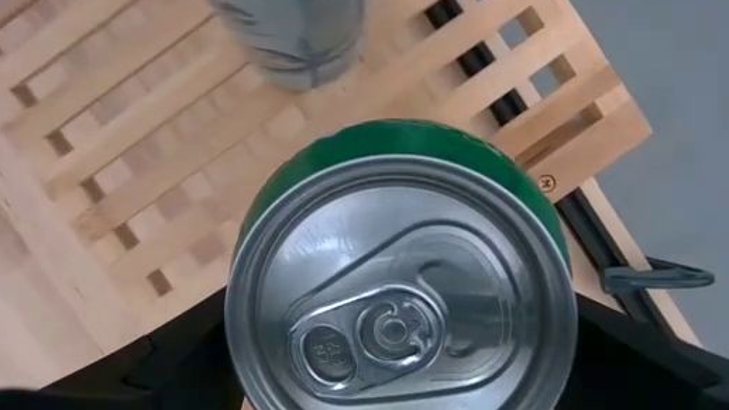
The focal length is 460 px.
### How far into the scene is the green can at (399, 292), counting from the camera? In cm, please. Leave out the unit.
8.1

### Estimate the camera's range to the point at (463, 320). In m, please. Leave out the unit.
0.081

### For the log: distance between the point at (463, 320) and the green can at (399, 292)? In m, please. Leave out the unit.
0.012

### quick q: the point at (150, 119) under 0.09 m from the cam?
no

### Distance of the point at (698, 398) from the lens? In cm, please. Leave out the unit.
5.8

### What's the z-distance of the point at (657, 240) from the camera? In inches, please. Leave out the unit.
47.3

